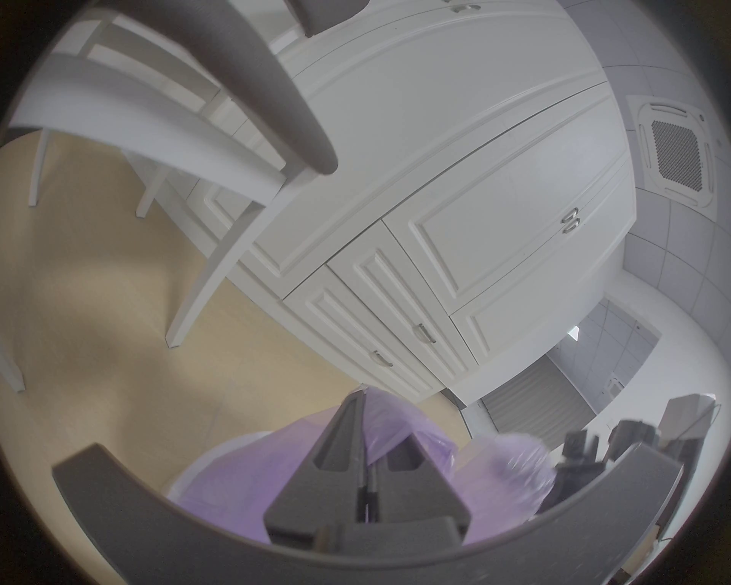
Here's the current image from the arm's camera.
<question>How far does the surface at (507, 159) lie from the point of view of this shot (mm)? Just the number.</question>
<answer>401</answer>
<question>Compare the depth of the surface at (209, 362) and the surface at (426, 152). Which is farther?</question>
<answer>surface at (426, 152)</answer>
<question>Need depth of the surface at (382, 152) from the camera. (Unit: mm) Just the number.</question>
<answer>394</answer>
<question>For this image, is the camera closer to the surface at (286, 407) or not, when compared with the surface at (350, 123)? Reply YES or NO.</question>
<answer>NO.</answer>
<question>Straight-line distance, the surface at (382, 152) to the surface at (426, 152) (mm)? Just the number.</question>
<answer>107</answer>
